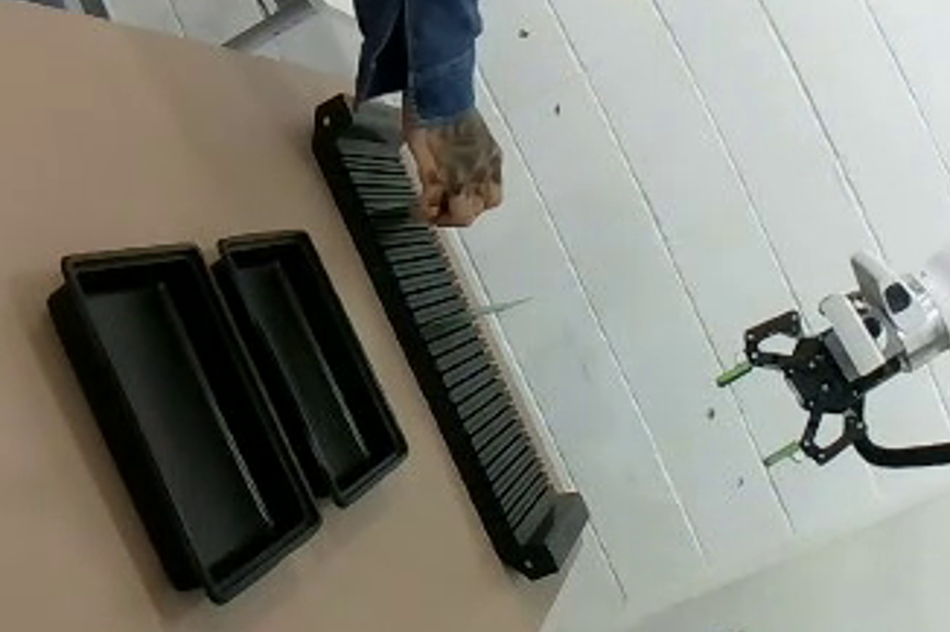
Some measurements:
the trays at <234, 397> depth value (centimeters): 62.1
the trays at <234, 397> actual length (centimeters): 19.2
